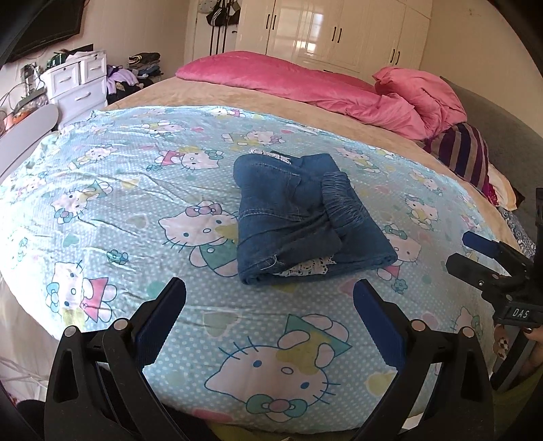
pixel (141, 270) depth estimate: 18 cm
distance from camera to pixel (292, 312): 18 cm
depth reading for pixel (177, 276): 19 cm
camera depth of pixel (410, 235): 28 cm
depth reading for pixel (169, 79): 97 cm
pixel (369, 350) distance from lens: 16 cm
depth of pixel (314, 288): 20 cm
